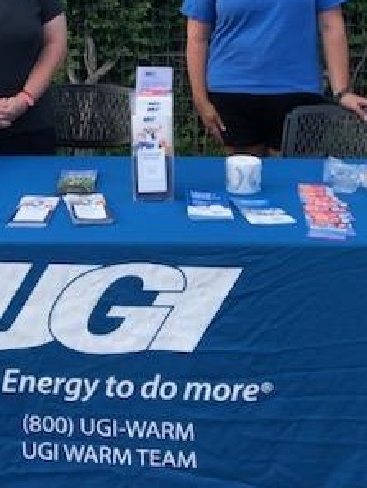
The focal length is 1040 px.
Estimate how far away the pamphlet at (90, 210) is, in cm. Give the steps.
Endpoints: (67, 209), (108, 208)
Physical size ≈ 8.4 cm
Apparent size = √((108 - 67)² + (209 - 208)²) = 41 px
Depth = focal length × physical size / apparent size = 1040 × 8.4 / 41 = 213.1 cm
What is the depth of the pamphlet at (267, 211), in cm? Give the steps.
Endpoints: (231, 198), (295, 221)
Physical size ≈ 13.7 cm
Apparent size = √((295 - 231)² + (221 - 198)²) = 68 px
Depth = focal length × physical size / apparent size = 1040 × 13.7 / 68 = 209.5 cm
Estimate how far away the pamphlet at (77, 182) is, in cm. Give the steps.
Endpoints: (57, 182), (97, 181)
Physical size ≈ 8.6 cm
Apparent size = √((97 - 57)² + (182 - 181)²) = 40 px
Depth = focal length × physical size / apparent size = 1040 × 8.6 / 40 = 223.6 cm
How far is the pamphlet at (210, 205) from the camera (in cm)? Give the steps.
Endpoints: (186, 210), (232, 211)
Physical size ≈ 9.5 cm
Apparent size = √((232 - 186)² + (211 - 210)²) = 46 px
Depth = focal length × physical size / apparent size = 1040 × 9.5 / 46 = 214.8 cm
